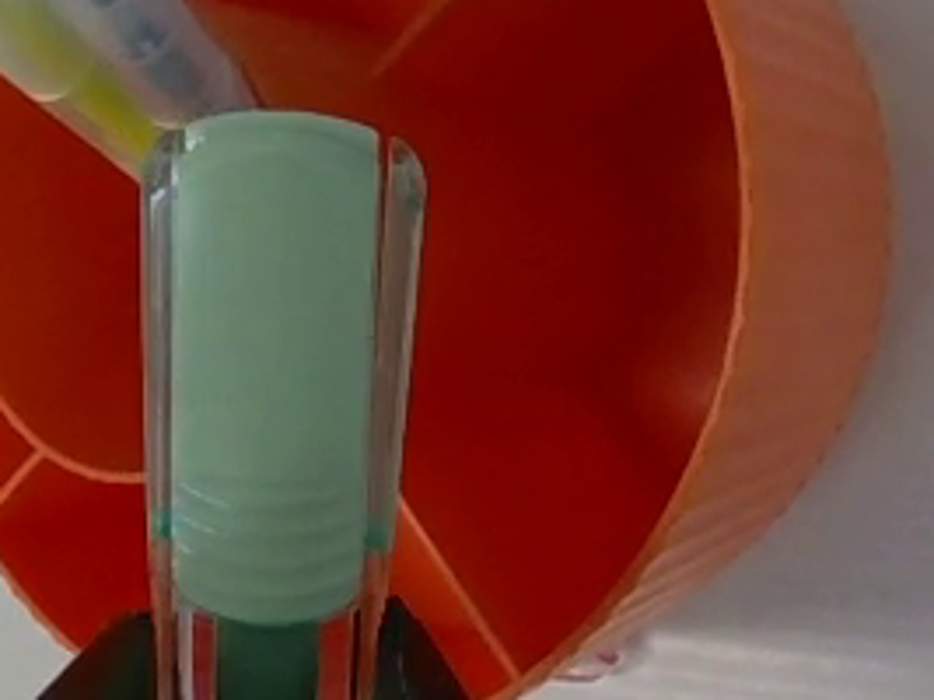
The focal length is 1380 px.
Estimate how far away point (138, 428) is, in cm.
18.8
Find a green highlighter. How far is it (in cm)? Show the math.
Pixel: (278, 218)
Edges: (152, 518), (393, 518)
Apparent size = 393 - 152 = 241 px
True size ≈ 2.4 cm
Distance = focal length * true size / apparent size = 1380 * 2.4 / 241 = 13.7 cm
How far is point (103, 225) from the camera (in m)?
0.200
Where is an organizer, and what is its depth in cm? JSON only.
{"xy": [634, 106], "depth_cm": 21.7}
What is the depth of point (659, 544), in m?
0.160
